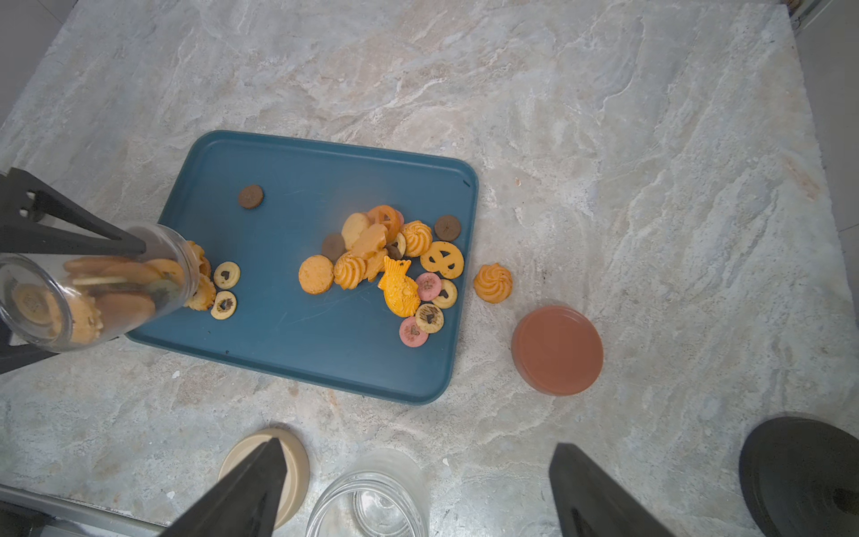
If the yellow fish-shaped cookie at (398,286) stays put and the reddish-brown lid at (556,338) is nudged sideways toward it, is the reddish-brown lid nudged left or right?
A. left
B. right
A

A person stands in front of the camera, facing it. Which of their hands, left or right, is nearer to the brown cookie at (252,193)?
A. left
B. right
B

If the reddish-brown lid were exchanged with the yellow fish-shaped cookie at (398,286), would the reddish-brown lid have to travel rightward in the camera's view?
A. yes
B. no
B

With y pointing up, when moving the mouse from the brown cookie at (252,193) to the reddish-brown lid, is the vertical offset negative or positive?
A. negative
B. positive
A

Facing the lens head-on, would the brown cookie at (252,193) be off to your right or left?
A. right
B. left
A

